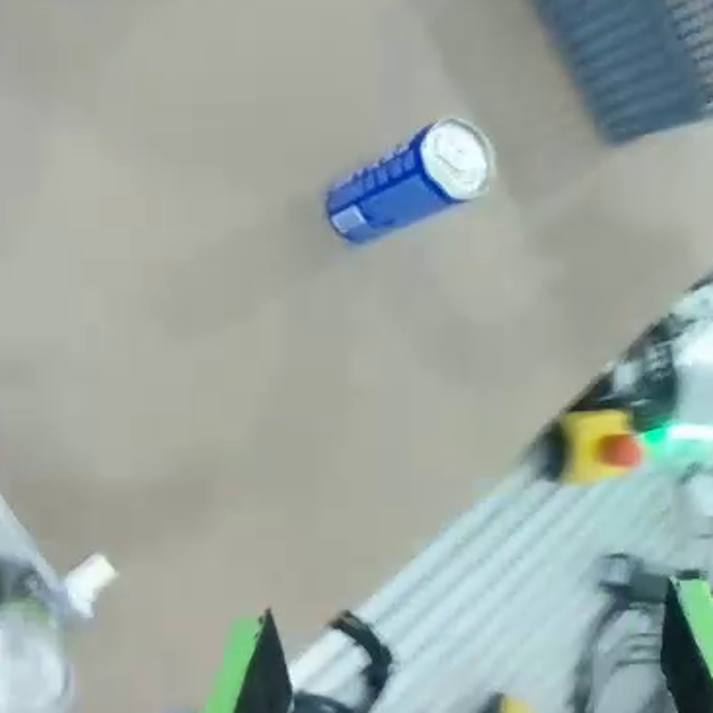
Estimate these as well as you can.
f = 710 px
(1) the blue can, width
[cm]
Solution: 4.7
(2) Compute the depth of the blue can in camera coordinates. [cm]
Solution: 40.3
